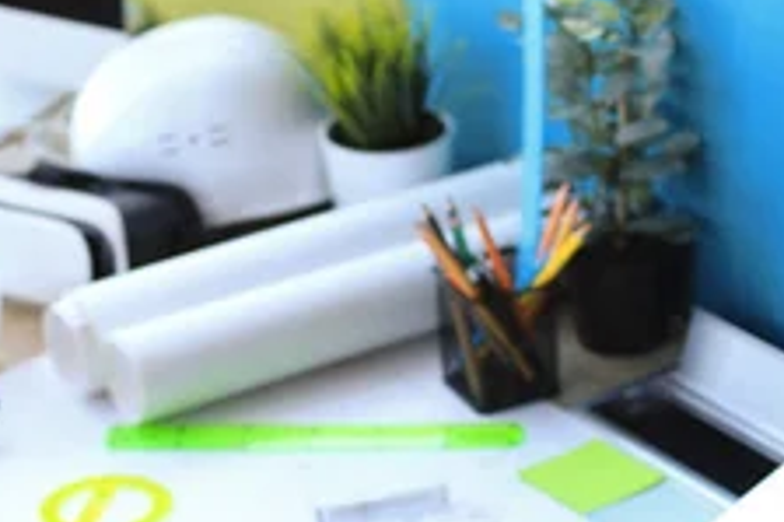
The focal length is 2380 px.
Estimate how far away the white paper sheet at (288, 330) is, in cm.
189.7
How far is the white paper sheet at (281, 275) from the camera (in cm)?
196.6
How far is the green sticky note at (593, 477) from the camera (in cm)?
176.0
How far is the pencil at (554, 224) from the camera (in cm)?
190.4
